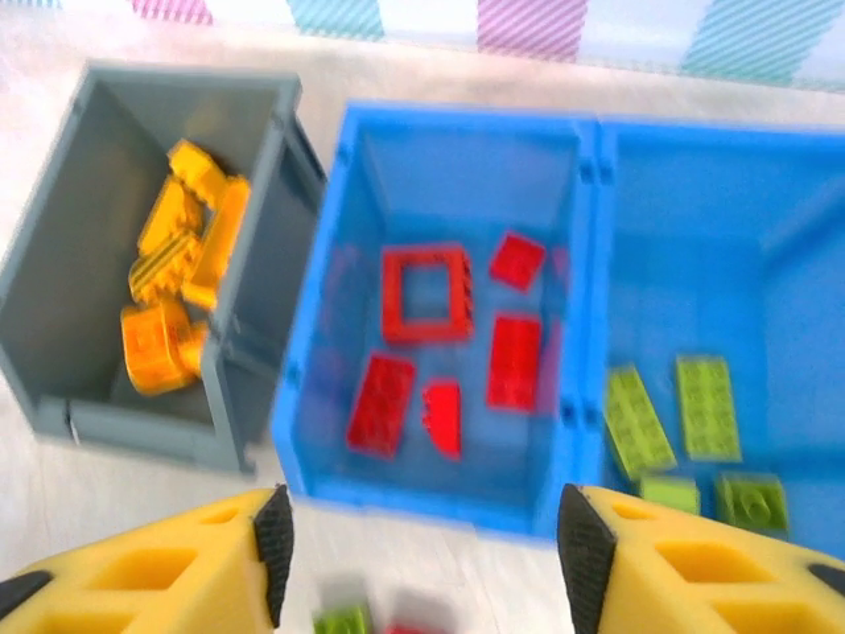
Relative to the gripper, is the lime green rectangular plastic brick @ (708,416) on the left side? True or false?
false
Based on the image, should the gripper go left or right to retreat from the lime green lego @ (643,449)?
left
To put the bright blue plastic bin @ (420,177) where the lime green rectangular plastic brick @ (708,416) is, should it go right or left in the photo?
right
In the image, should the lime green lego @ (643,449) move up or down to reach the bright blue plastic bin @ (420,177)?
up
To get the bright blue plastic bin @ (420,177) onto the lime green rectangular plastic brick @ (708,416), is the required image direction down or up?
down
Does pushing the gripper 20 inches ahead make its fingertips overshoot the bright blue plastic bin @ (420,177)? True or false?
true
